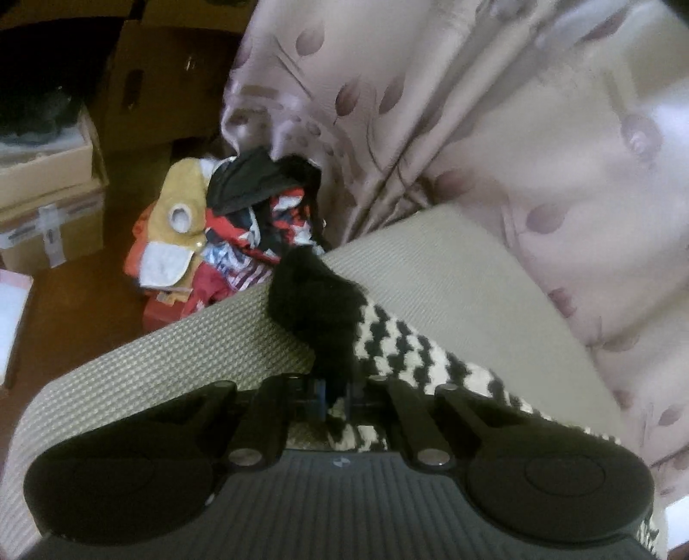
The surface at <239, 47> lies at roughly 47.2 cm from the camera.
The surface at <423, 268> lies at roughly 32.2 cm from the camera.
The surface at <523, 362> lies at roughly 32.2 cm from the camera.
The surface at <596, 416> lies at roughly 36.0 cm from the camera.
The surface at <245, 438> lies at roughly 6.4 cm from the camera.
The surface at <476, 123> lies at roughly 37.6 cm from the camera.
